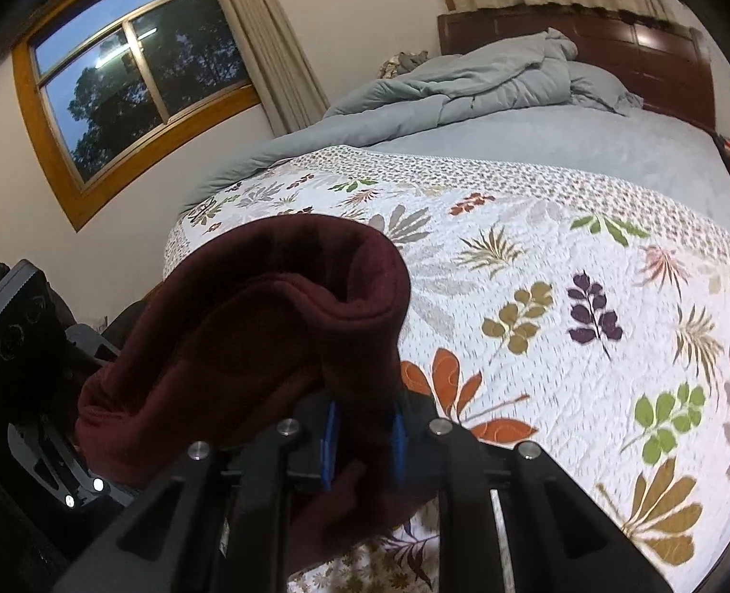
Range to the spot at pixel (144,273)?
144.8 cm.
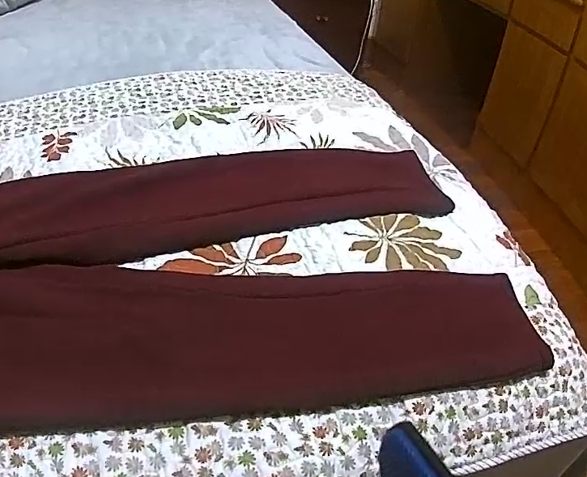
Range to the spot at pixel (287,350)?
42.9 cm.
